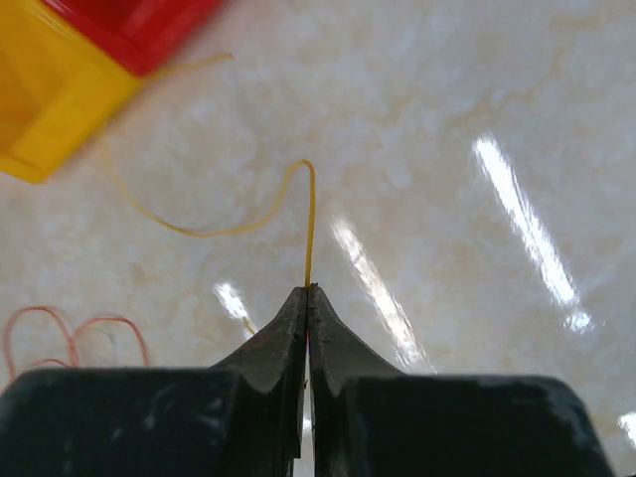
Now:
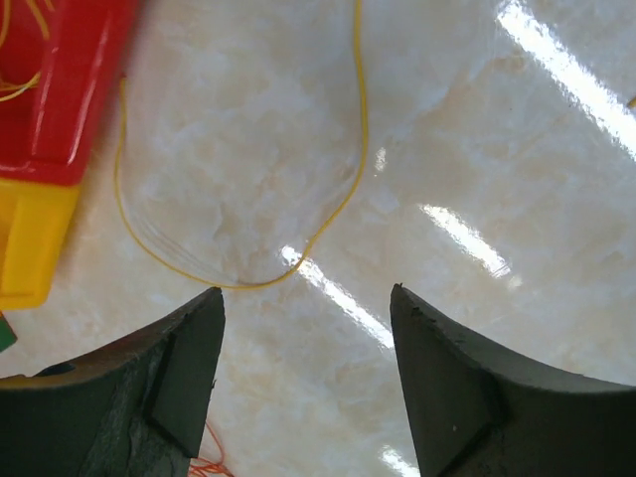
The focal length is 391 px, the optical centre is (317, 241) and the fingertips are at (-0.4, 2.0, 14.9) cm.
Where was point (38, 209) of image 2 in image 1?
[100, 82]
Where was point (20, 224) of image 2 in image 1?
[76, 88]
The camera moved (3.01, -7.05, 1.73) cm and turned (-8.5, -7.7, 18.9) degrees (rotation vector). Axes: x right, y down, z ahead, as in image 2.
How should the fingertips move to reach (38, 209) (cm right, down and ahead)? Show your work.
Match in image 1: (100, 82)
Lens distortion: small
With the camera's turn undone = (100, 82) rotated by (8.5, 7.7, -18.9) degrees = (106, 97)
Disparity in y = 97 - 209 = -112 px
Pixels from centre = 97 - 241 = -144 px
Depth = (focal length × move down - pixels from centre × move ahead) / disparity = (391 × (-7.05) - (-144) × 1.73) / (-112) = (-2756.55 - (-249.12)) / (-112) = -2507.43 / (-112) = 22.4 cm
Right of the camera ≈ -16.3 cm
Down from the camera ≈ -1.9 cm
Offset = (right, down, depth) - fingertips = (-16.3, -1.9, 22.4) - (-0.4, 2.0, 14.9) = (-15.9, -3.9, 7.5) cm
Is that point where the fingertips would close? no
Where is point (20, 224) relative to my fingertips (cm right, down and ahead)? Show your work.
Match in image 1: (76, 88)
Lens distortion: small
With the camera's turn undone = (76, 88) rotated by (8.5, 7.7, -18.9) degrees = (89, 112)
Disparity in y = 112 - 224 = -112 px
Pixels from centre = 112 - 241 = -129 px
Depth = (focal length × move down - pixels from centre × move ahead) / disparity = (391 × (-7.05) - (-129) × 1.73) / (-112) = (-2756.55 - (-223.17)) / (-112) = -2533.38 / (-112) = 22.6 cm
Right of the camera ≈ -17.4 cm
Down from the camera ≈ -1.0 cm
Offset = (right, down, depth) - fingertips = (-17.4, -1.0, 22.6) - (-0.4, 2.0, 14.9) = (-17.0, -3.0, 7.7) cm
Is that point where the fingertips would close? no
